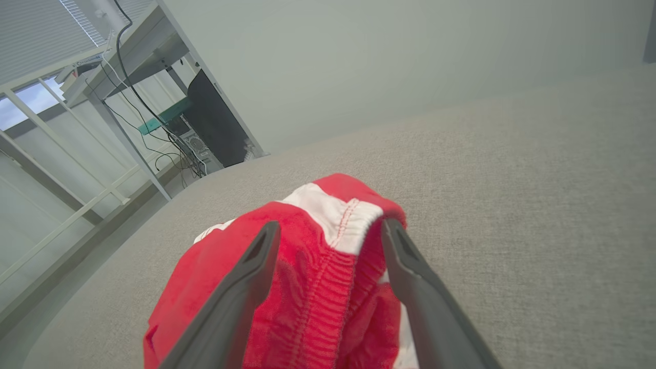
1. Give the depth of pixel x=337, y=92 relative to the camera. Report lengths in inches. No need to be exact. Just the number.
26
2. Distance from camera: which is greater, pixel x=354, y=142 or pixel x=46, y=154?
pixel x=46, y=154
3. What distance is pixel x=307, y=20 from the camera at? Report lengths in inches. No need to be exact. Just the number.
22
